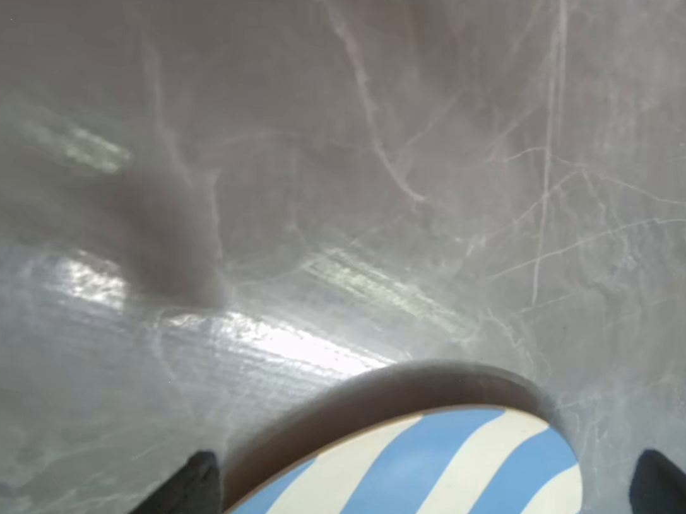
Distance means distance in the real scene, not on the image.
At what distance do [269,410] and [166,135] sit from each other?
84 mm

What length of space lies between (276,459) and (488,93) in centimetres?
13.3

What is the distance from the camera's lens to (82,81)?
10.2cm

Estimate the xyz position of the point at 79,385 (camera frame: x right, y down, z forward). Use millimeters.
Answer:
(-67, 31, 130)

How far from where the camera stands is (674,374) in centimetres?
19.9

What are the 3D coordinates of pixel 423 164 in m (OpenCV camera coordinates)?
(0.025, -0.026, 0.123)

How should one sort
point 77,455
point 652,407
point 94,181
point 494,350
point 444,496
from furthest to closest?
1. point 652,407
2. point 444,496
3. point 494,350
4. point 77,455
5. point 94,181

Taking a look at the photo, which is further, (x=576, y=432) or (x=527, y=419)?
(x=576, y=432)

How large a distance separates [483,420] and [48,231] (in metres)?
0.147

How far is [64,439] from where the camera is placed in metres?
0.136

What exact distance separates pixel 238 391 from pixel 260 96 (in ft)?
0.273

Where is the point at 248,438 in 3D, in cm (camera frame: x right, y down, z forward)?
(-2.8, 5.5, 15.0)

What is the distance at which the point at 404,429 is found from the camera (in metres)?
0.156

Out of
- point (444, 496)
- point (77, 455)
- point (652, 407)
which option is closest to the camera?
point (77, 455)

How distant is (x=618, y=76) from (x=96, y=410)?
7.22 inches

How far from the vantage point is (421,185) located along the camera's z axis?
0.126 metres

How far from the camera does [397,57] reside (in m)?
0.110

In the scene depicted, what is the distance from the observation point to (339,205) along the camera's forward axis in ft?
0.405

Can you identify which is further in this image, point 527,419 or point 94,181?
point 527,419

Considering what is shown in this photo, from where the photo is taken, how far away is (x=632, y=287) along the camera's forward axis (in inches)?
6.52

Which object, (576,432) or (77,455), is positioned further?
(576,432)

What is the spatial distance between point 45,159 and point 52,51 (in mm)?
22

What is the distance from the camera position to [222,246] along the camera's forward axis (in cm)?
12.2
